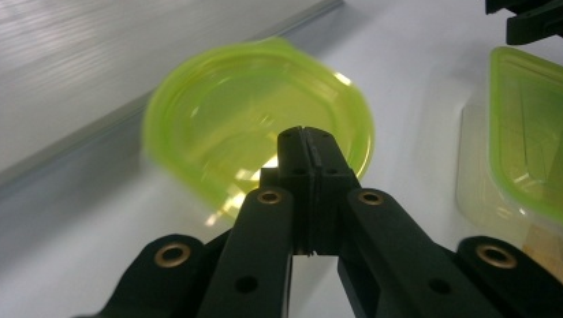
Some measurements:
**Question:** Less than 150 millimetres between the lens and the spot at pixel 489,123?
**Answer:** No

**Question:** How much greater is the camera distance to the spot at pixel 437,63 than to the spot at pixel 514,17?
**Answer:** 77 millimetres

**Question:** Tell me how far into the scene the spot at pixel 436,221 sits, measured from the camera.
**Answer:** 196 millimetres

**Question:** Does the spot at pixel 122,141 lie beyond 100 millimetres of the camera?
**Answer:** Yes

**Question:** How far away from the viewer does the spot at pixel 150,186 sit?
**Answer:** 178 millimetres

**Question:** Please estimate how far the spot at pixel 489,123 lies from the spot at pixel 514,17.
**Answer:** 97 millimetres

